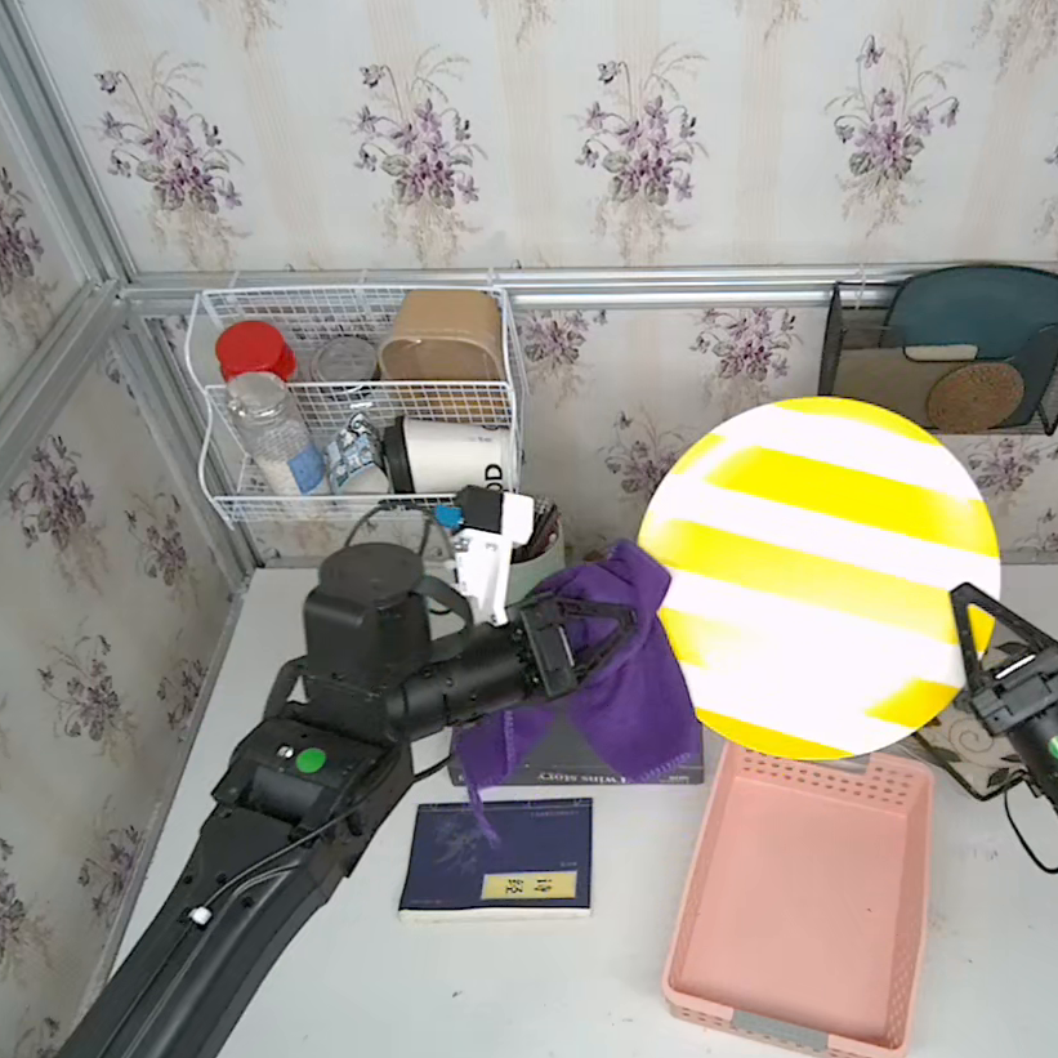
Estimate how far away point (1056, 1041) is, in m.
0.824
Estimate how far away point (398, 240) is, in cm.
96.2
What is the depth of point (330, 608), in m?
0.496
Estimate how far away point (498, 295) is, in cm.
94.1
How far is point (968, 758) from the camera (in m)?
1.016
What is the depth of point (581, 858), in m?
0.946
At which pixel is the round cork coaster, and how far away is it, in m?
(969, 396), 0.988 m
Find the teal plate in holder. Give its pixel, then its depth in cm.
(1005, 313), 96.6 cm
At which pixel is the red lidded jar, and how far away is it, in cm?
(244, 348), 93.7 cm
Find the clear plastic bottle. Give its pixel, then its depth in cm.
(267, 438), 93.3 cm
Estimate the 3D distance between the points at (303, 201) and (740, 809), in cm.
75.4
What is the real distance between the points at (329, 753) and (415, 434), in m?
0.516
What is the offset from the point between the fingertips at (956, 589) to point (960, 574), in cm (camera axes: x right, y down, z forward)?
0.1, -1.0, -0.6
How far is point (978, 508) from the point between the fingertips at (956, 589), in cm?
5.6
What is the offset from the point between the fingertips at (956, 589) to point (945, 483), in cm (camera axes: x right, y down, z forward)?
-0.8, -7.2, -0.1
